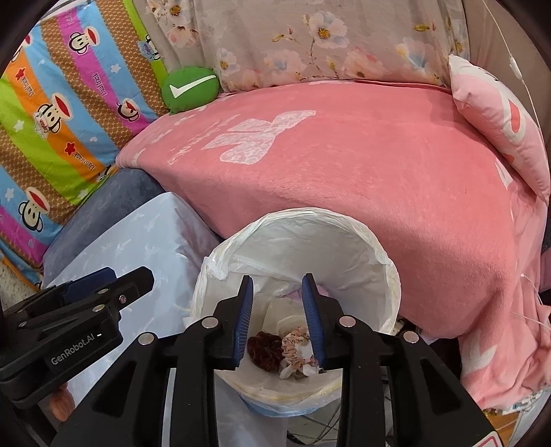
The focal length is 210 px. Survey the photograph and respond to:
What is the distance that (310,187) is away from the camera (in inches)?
11.82

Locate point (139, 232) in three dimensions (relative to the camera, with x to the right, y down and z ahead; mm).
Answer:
(-310, 3, 411)

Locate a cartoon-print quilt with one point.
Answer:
(59,103)

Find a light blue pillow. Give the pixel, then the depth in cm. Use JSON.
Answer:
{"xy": [155, 237], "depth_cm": 38.0}

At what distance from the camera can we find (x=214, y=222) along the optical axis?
0.537 metres

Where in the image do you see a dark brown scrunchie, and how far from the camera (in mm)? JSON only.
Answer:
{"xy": [263, 346], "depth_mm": 323}

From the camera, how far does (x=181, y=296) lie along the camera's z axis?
0.274 m

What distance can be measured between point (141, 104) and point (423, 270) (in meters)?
1.379

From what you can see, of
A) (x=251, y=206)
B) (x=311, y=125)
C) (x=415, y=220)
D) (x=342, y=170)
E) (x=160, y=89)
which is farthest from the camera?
(x=160, y=89)

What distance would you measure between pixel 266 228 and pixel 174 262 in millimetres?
165

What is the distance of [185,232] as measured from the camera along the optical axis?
39.8cm

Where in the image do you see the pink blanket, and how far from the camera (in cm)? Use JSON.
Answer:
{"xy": [344, 165], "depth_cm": 31.4}

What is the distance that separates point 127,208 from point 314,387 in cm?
84.9

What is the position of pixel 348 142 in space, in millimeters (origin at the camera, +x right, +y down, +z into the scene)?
(132, -166, 357)

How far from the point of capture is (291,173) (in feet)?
1.083

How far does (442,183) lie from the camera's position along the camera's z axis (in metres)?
0.238

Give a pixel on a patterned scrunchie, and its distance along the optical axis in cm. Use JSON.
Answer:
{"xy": [292, 344], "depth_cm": 31.2}

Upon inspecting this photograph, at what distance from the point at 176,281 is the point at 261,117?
0.493m

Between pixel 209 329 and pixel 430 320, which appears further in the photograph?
pixel 430 320

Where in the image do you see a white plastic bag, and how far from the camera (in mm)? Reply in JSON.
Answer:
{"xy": [344, 224], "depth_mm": 270}

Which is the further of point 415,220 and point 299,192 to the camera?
point 299,192

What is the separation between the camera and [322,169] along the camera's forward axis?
12.65 inches

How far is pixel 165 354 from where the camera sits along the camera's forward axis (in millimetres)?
65
